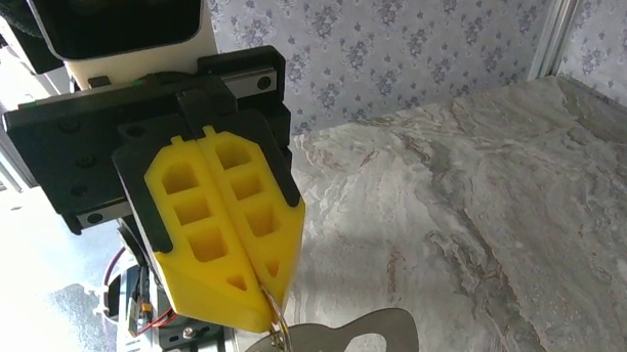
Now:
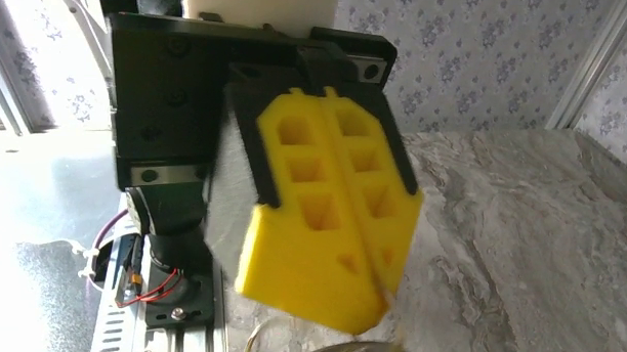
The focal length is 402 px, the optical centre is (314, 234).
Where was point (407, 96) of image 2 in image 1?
[380, 78]
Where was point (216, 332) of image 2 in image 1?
[227, 343]
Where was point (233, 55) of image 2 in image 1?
[125, 117]
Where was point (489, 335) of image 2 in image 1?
[490, 299]
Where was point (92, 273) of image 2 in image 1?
[106, 309]
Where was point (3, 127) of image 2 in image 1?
[4, 187]
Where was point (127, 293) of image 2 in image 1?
[140, 321]
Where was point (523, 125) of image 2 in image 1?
[503, 81]
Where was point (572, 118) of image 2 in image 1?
[552, 63]
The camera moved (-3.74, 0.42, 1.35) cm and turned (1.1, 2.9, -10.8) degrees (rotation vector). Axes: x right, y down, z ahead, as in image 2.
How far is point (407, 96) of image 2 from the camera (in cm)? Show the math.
Match in image 1: (380, 78)
Lens distortion: small
With the camera's turn undone = (380, 78) rotated by (-1.1, -2.9, 10.8) degrees = (386, 101)
Shift in x = 386 - 407 = -21 px
Pixels from centre = 386 - 314 = 72 px
Depth = (focal length * move right - pixels from centre * move ahead) / shift = (402 * (-3.74) - 72 * 1.35) / (-21) = (-1503.48 - 97.2) / (-21) = -1600.68 / (-21) = 76.2 cm
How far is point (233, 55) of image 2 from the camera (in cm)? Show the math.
Match in image 1: (125, 117)
Lens distortion: small
With the camera's turn undone = (125, 117) rotated by (-1.1, -2.9, 10.8) degrees = (126, 87)
Shift in x = 126 - 233 = -107 px
Pixels from centre = 126 - 314 = -188 px
Depth = (focal length * move right - pixels from centre * move ahead) / shift = (402 * (-3.74) - (-188) * 1.35) / (-107) = (-1503.48 - (-253.8)) / (-107) = -1249.68 / (-107) = 11.7 cm
